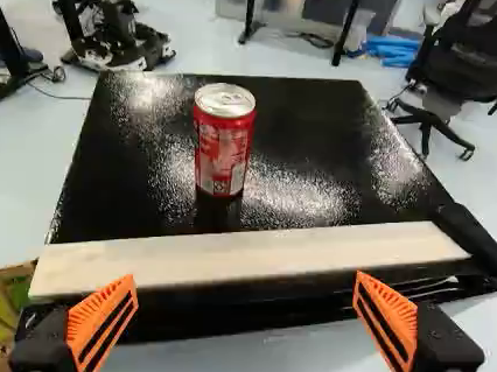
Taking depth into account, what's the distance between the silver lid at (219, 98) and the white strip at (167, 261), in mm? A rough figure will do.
159 millimeters

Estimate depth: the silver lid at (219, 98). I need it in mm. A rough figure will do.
258 millimeters

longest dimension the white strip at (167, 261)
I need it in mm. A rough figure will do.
424 millimeters

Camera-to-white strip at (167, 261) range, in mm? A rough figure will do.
258 millimeters

